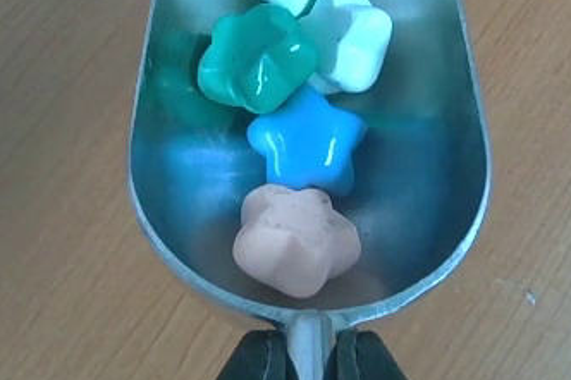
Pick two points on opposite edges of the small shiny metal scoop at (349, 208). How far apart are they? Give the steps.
True span ≈ 5.3 cm
Endpoints: (136, 208), (484, 208)
Span in the image = 484 − 136 = 348 px
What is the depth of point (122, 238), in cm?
28.8
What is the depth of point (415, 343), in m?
0.27
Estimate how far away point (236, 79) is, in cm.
12.6
